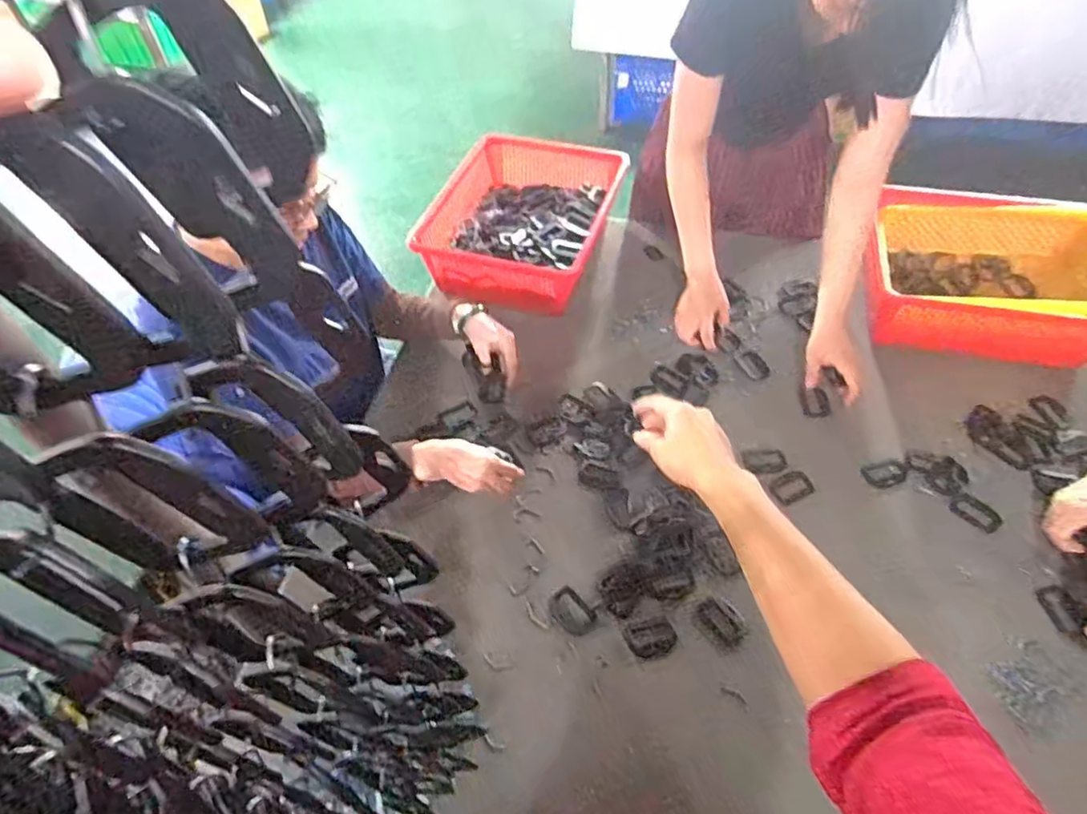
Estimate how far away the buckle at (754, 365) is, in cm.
107.0
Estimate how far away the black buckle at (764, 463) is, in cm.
96.8
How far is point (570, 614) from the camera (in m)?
0.818
